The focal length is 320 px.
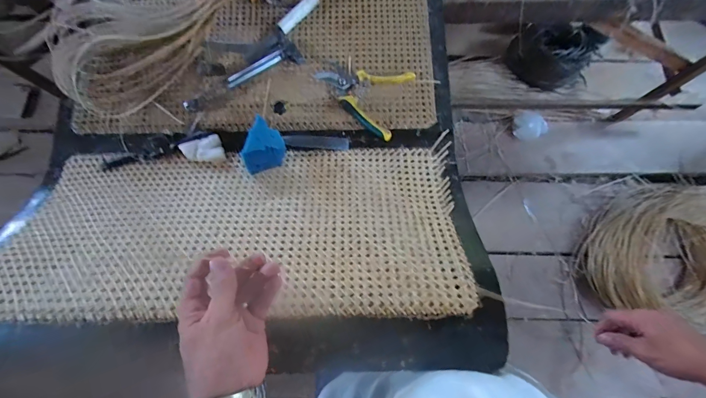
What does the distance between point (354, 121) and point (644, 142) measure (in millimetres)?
1440

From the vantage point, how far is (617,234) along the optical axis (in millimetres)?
1186

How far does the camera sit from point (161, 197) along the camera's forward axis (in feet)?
1.73

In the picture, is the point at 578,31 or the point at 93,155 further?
the point at 578,31

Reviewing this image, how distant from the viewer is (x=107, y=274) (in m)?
0.44

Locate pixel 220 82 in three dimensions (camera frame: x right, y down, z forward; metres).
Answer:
(-0.250, -0.219, 0.596)

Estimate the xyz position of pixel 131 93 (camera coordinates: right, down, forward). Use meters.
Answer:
(-0.428, -0.204, 0.610)

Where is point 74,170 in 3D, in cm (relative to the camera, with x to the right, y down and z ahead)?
(-50.6, -5.2, 57.5)

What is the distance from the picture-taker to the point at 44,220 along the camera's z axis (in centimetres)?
51.0

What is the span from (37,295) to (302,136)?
441mm

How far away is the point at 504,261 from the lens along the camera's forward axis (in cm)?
126.8

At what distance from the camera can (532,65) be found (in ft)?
4.29

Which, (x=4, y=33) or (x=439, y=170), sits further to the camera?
(x=4, y=33)

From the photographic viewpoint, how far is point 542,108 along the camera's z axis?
1.38 m

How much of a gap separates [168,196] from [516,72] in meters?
1.44

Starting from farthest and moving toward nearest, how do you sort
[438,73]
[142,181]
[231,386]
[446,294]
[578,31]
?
[578,31] → [438,73] → [142,181] → [446,294] → [231,386]

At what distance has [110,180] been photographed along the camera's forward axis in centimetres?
55.8

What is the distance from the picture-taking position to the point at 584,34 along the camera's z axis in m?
1.28

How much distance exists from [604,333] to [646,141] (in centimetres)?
131.6

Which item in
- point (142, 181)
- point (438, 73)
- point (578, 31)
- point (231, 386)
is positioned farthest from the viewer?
point (578, 31)

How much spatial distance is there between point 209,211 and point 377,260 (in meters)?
0.28

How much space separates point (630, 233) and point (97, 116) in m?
1.63

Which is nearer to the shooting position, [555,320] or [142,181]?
[142,181]
